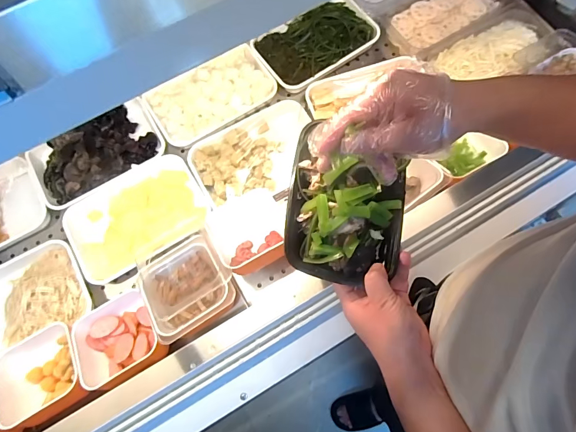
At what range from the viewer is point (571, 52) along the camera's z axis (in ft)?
2.599

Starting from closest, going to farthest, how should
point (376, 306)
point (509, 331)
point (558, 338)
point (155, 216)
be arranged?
point (558, 338), point (509, 331), point (376, 306), point (155, 216)

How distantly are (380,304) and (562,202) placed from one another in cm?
41.8

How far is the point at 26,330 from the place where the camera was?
749 millimetres

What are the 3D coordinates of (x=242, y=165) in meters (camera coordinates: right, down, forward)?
(-0.099, -0.111, 0.794)

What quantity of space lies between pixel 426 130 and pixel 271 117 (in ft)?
1.898

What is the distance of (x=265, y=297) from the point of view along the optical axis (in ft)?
2.444

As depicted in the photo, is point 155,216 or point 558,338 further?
point 155,216

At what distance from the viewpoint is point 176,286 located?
2.285 ft

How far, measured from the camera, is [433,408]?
1.055ft

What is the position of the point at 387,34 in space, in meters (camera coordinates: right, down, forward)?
(0.252, -0.451, 0.897)

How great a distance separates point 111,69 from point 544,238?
1.258 feet

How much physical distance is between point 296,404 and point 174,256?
0.891 meters

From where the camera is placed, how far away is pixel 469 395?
303mm

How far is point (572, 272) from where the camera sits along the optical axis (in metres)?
0.246

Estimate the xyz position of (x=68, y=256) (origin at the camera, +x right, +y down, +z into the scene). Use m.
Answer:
(-0.494, 0.094, 0.804)

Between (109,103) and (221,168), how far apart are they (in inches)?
20.69

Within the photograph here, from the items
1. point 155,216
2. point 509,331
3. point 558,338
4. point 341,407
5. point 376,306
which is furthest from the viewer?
point 341,407

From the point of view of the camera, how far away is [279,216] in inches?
30.70

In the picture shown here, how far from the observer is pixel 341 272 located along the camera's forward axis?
0.413m

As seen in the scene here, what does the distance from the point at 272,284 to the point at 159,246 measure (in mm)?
250
